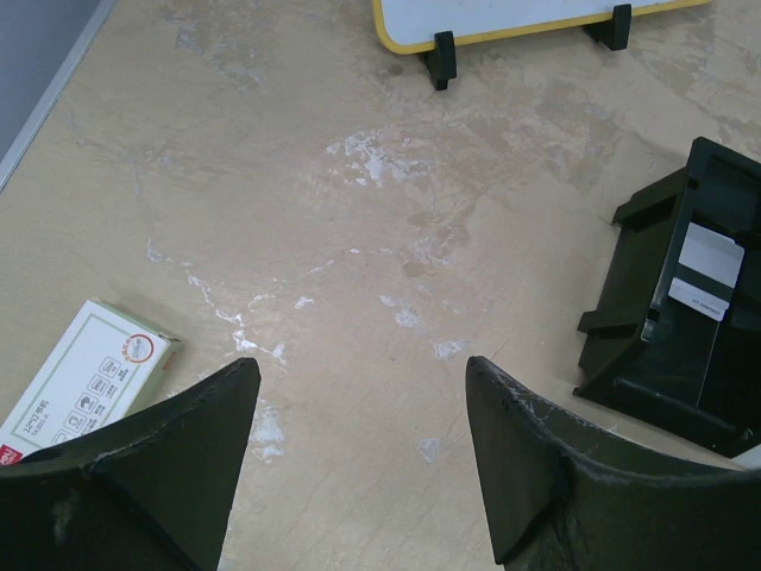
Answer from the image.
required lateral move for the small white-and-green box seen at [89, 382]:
left
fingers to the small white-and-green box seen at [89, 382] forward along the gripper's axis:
6 cm
